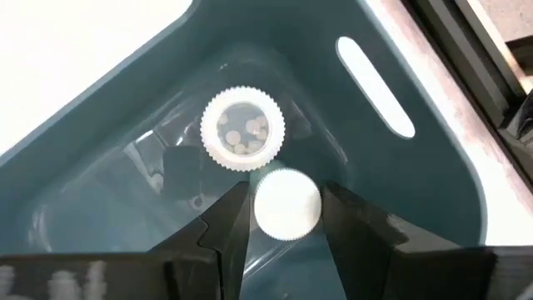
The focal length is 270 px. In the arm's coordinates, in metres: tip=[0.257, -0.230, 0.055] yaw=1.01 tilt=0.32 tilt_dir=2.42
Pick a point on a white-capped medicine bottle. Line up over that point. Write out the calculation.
White-capped medicine bottle: pixel (286, 207)
Where the gripper would land: (290, 196)
Gap right in the picture ≈ -0.004 m
Gap up in the picture ≈ 0.001 m
Picture right, in the arm's axes = (cos(yaw), sin(yaw)) = (cos(1.01), sin(1.01)) = (0.532, 0.847)
Picture up, in the arm's axes = (-sin(yaw), cos(yaw)) = (-0.847, 0.532)
Move = gap right × picture right + gap up × picture up = -0.004 × (0.532, 0.847) + 0.001 × (-0.847, 0.532) = (-0.003, -0.003) m
Goal = tip + move = (0.257, -0.230) + (-0.003, -0.003) = (0.254, -0.233) m
Distance to move = √((-0.003)² + (-0.003)²) = 0.004 m
Lined up before the move (within 0.02 m)? 0.004 < 0.02, so yes
